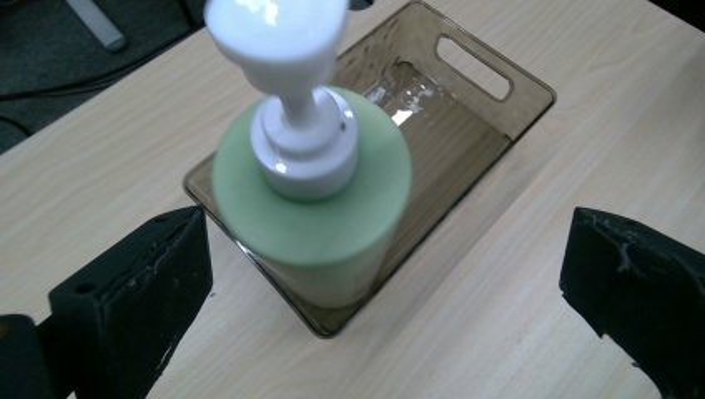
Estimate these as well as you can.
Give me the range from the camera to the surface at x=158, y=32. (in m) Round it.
1.20 metres

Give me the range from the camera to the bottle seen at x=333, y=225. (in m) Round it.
0.13 metres

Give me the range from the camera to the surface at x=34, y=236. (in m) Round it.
0.32 metres

